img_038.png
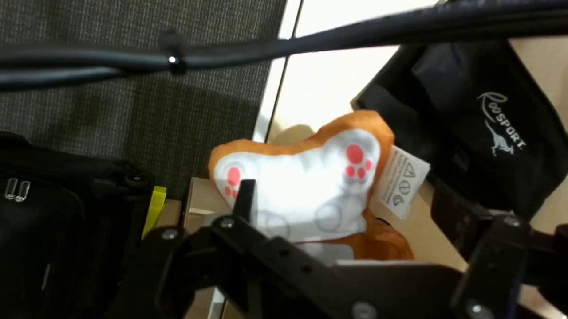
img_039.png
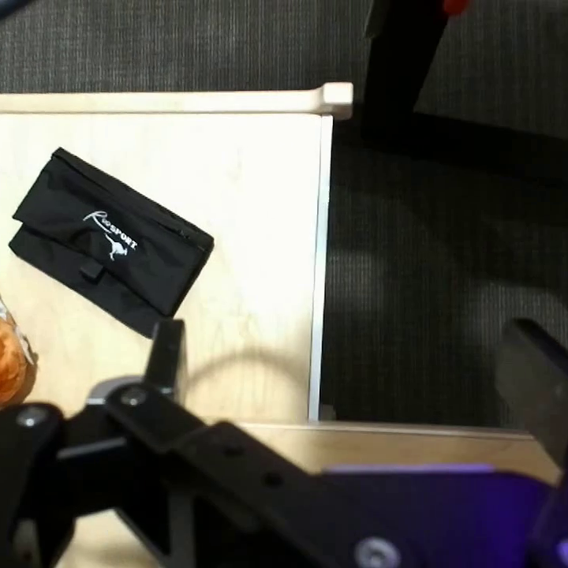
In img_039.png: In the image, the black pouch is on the left.
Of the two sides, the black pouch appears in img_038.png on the right.
